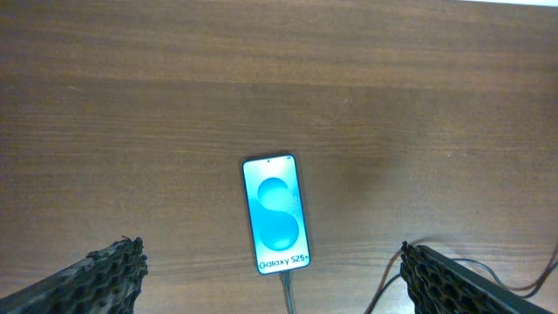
Checking: how far is the surface at 414,155 from my camera right now?
(1) 43 cm
(2) 21 cm
(3) 10 cm
(4) 5 cm
Answer:
1
What's the distance to the surface at 253,105 from the camera position?
(1) 25 cm
(2) 40 cm
Answer:
2
At what distance from the camera does the surface at 300,259 appear?
(1) 21 cm
(2) 40 cm
Answer:
2
Guess how far the surface at 156,125 is from the lens.
(1) 79 cm
(2) 39 cm
Answer:
2
